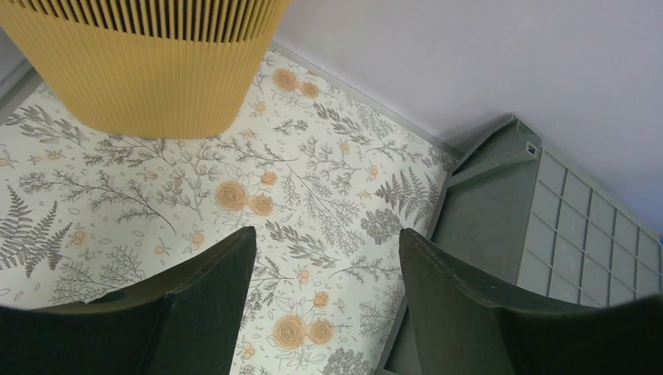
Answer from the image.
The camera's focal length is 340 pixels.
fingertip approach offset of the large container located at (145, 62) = 16.7 cm
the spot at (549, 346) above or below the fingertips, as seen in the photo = Below
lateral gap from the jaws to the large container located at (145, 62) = Left 14.8 cm
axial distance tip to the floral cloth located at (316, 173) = 24.9 cm
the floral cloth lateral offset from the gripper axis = Left 2.3 cm
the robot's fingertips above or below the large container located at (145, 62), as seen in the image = Below
